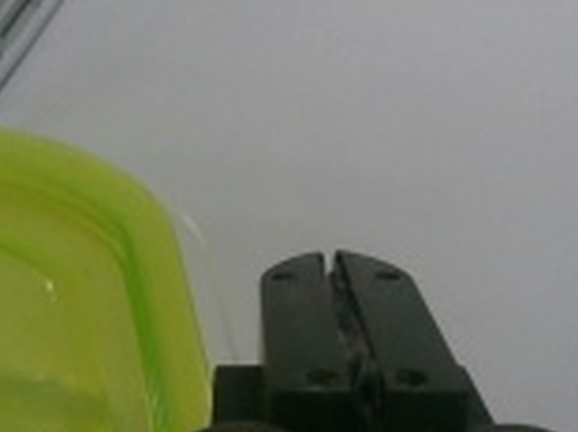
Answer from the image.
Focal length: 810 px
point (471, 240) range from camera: 19.9 cm
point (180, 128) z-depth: 22.1 cm
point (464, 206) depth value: 20.5 cm
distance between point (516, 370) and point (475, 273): 2.6 cm
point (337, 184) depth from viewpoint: 20.9 cm
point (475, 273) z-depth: 19.2 cm
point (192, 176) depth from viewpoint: 21.1 cm
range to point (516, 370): 17.7 cm
